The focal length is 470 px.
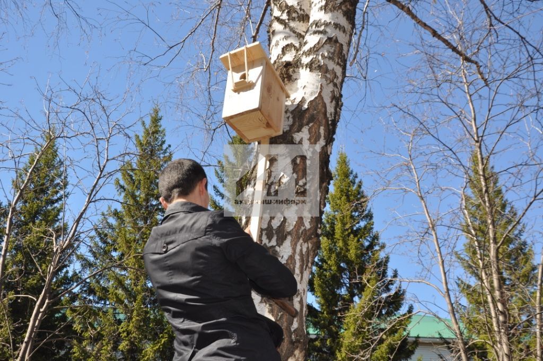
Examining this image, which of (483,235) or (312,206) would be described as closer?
(312,206)

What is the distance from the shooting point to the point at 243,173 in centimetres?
356

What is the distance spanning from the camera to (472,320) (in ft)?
26.5

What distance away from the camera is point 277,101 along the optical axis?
2348 mm

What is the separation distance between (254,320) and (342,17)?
6.23 feet

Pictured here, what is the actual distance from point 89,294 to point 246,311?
1019 centimetres

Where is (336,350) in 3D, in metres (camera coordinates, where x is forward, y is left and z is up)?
(12.54, -1.76, -4.57)

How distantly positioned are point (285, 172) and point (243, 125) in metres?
0.39

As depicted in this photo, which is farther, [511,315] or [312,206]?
[511,315]

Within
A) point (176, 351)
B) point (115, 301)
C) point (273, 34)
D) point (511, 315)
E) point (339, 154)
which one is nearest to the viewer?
point (176, 351)

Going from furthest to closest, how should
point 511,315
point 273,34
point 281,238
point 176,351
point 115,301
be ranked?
point 115,301 → point 511,315 → point 273,34 → point 281,238 → point 176,351

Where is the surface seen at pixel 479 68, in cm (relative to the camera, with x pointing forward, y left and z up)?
(379, -169, 91)

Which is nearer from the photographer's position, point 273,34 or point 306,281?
point 306,281

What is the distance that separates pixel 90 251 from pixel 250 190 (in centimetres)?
559

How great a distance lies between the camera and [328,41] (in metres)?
2.60

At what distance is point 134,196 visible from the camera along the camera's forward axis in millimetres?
14227

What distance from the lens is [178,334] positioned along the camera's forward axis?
1.64 meters

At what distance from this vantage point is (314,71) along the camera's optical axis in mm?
2486

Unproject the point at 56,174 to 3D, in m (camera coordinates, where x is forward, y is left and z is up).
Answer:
(8.35, 3.85, 0.10)

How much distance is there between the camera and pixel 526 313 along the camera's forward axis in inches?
220

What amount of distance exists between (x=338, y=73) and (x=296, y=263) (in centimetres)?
110

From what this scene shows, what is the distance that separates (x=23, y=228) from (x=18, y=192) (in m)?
2.49

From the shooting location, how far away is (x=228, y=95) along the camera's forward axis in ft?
8.05
